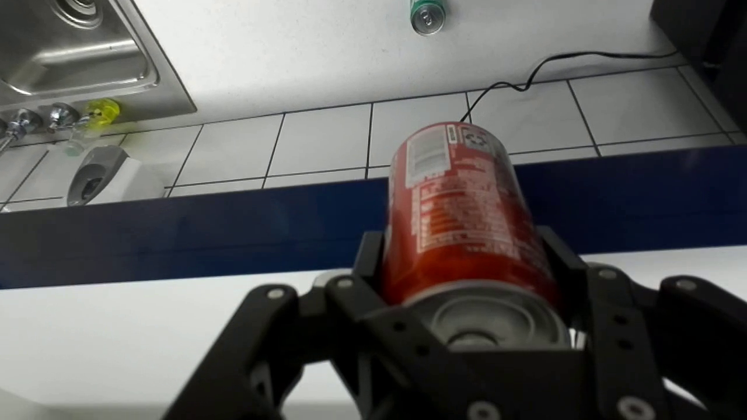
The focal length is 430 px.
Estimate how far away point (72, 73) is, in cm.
98.6
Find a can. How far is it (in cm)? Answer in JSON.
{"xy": [465, 260], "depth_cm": 12.4}
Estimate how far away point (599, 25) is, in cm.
78.9
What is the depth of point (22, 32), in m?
0.960
